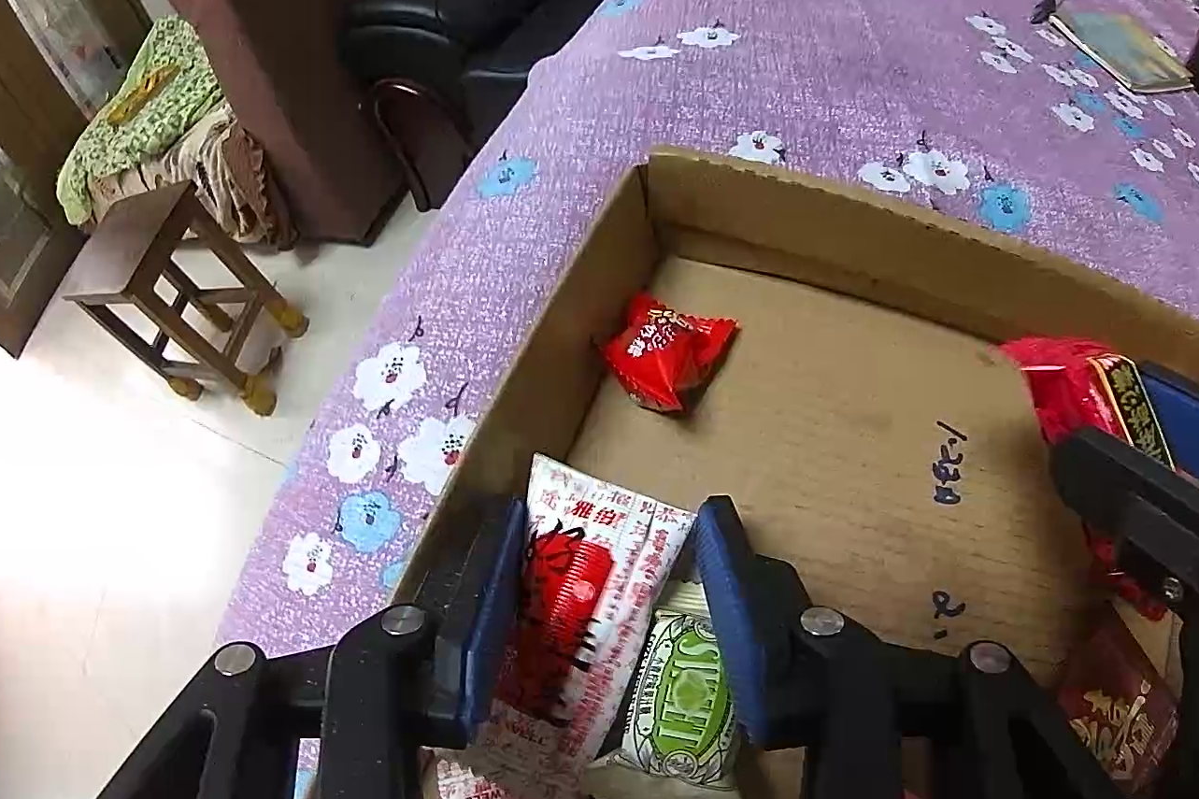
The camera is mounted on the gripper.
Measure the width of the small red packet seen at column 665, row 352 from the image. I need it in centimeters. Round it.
3 cm
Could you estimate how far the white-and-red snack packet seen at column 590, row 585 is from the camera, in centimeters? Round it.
11 cm
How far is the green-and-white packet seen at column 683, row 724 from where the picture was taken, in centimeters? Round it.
9 cm
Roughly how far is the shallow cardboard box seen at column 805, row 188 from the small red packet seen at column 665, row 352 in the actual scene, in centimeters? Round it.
6 cm
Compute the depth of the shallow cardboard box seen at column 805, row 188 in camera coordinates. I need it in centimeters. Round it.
14 cm
